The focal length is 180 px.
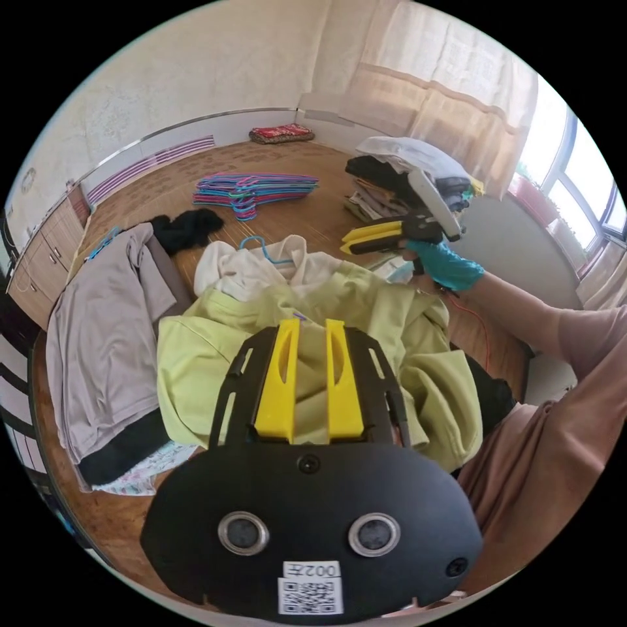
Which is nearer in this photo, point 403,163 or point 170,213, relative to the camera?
point 403,163

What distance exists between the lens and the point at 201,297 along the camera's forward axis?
281mm

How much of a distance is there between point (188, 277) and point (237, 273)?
6.52 inches

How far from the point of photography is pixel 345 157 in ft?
3.504

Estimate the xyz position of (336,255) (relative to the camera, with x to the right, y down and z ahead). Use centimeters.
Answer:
(5.4, -16.5, 46.5)

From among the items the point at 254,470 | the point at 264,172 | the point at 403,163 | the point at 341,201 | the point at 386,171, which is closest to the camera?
the point at 254,470

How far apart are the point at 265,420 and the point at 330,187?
908mm

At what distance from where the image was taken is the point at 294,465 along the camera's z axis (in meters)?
0.045

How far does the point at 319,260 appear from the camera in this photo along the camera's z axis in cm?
38.4

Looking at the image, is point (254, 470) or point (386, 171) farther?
point (386, 171)

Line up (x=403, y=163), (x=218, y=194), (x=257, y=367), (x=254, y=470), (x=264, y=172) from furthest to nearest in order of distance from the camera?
(x=264, y=172) → (x=218, y=194) → (x=403, y=163) → (x=257, y=367) → (x=254, y=470)

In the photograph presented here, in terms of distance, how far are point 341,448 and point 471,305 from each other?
5.571 feet

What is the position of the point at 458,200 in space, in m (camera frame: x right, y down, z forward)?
(0.474, -0.389, 0.425)

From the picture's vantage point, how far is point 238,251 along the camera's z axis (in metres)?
0.356

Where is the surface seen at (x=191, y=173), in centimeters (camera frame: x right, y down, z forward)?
(-76.3, -88.5, 75.6)

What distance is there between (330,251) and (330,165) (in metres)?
0.876

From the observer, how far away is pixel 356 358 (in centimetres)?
8.9

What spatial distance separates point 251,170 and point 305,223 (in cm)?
63.4

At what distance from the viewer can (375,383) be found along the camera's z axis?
7.6cm

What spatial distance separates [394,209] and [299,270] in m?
0.372

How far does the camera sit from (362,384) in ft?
0.251

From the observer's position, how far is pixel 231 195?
1.353ft

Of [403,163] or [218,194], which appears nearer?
[403,163]
